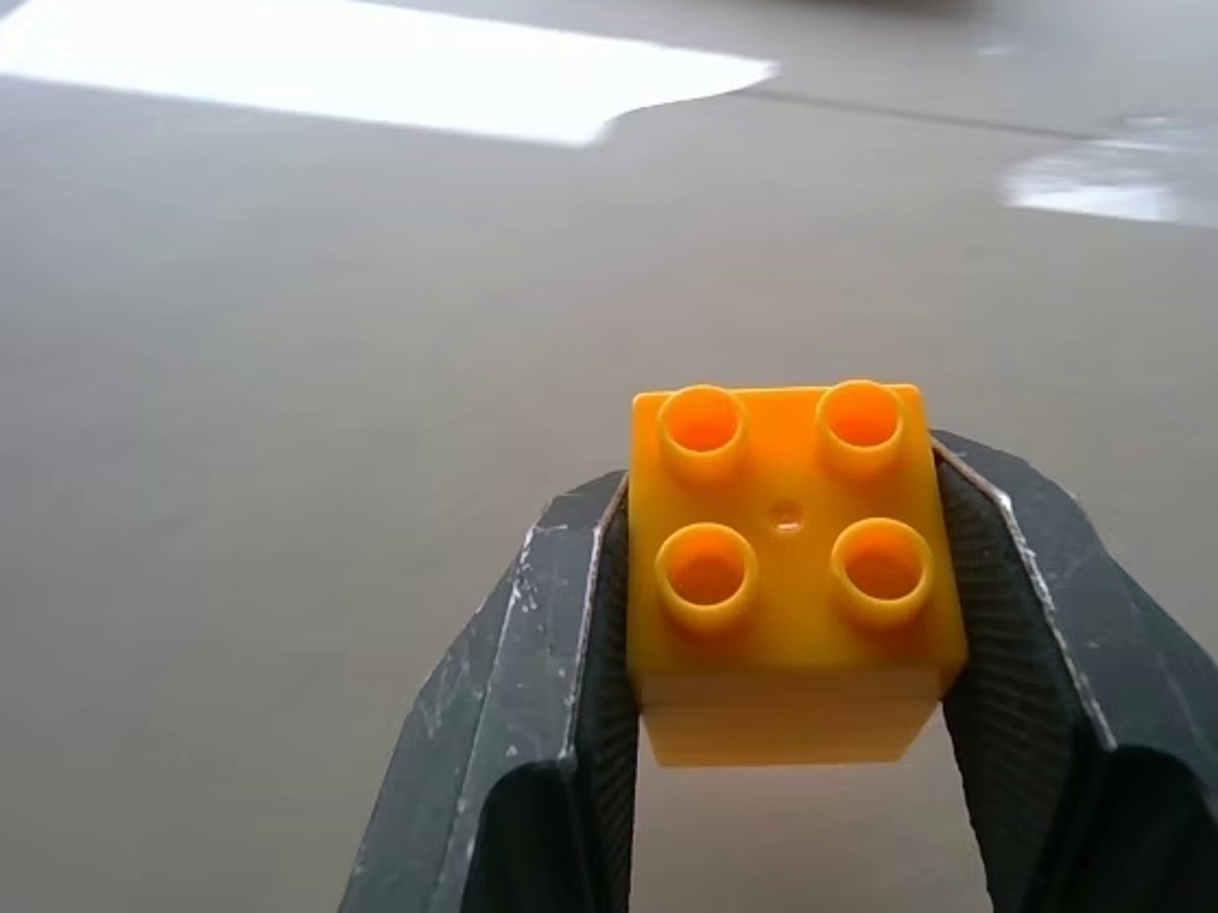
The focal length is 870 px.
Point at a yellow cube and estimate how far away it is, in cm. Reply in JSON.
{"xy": [797, 573], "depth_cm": 8.2}
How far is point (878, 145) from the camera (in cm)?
24.5
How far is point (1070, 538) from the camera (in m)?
0.07
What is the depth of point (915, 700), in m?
0.08
